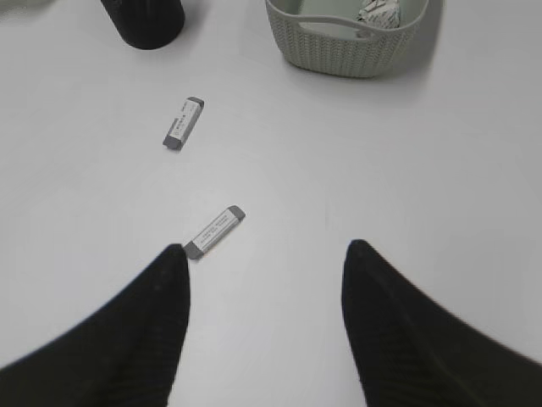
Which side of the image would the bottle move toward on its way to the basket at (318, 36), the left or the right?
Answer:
right
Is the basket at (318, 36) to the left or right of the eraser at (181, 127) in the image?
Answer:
right
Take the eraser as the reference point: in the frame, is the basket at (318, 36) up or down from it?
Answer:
up
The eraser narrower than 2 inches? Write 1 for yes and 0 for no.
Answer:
1
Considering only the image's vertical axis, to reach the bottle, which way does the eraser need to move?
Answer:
up
